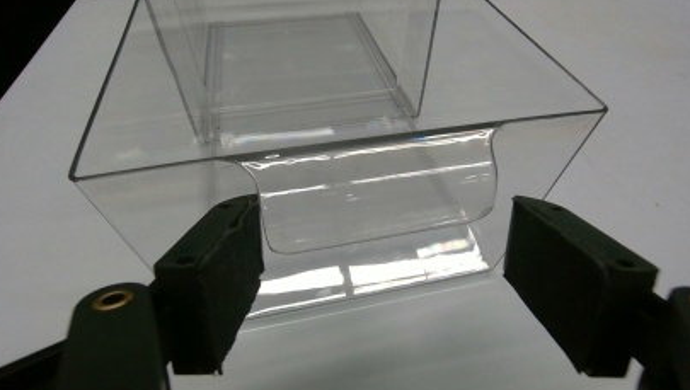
Hey, which is nearer the camera, point column 593, row 16 or point column 109, row 51?
A: point column 109, row 51
B: point column 593, row 16
Answer: A
Hey, which is nearer the camera, point column 438, row 312 or point column 667, row 17?
A: point column 438, row 312
B: point column 667, row 17
Answer: A
Hey, which is nearer the camera, point column 402, row 363 or point column 115, row 29?
A: point column 402, row 363
B: point column 115, row 29
Answer: A
Say the depth of point column 48, row 276.
A: 3.9 cm
B: 18.2 cm
C: 8.5 cm
Answer: B
How far does point column 667, row 17 sit from point column 593, row 16?
A: 7.8 cm
B: 12.1 cm
Answer: A
How far apart, point to point, are point column 402, row 363 and point column 438, row 312?
A: 5.0 cm
B: 3.0 cm
Answer: B
How much distance lies between point column 109, row 51 and point column 48, row 276, point to point?
A: 10.0 cm
B: 23.5 cm
C: 15.3 cm
Answer: B
